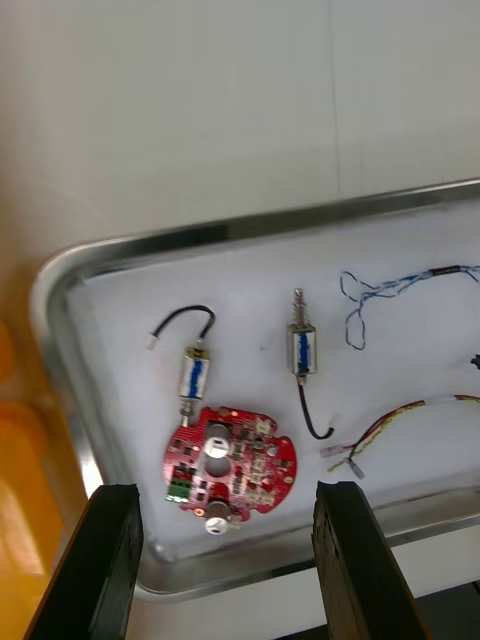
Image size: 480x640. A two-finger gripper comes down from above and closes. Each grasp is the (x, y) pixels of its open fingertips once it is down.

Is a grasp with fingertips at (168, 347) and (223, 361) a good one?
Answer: Yes

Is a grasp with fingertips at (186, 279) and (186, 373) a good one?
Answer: No

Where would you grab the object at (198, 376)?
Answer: [[162, 364], [222, 371]]

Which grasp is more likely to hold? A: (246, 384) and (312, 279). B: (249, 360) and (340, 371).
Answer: B

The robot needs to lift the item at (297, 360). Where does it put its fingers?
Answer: [[270, 335], [329, 336]]

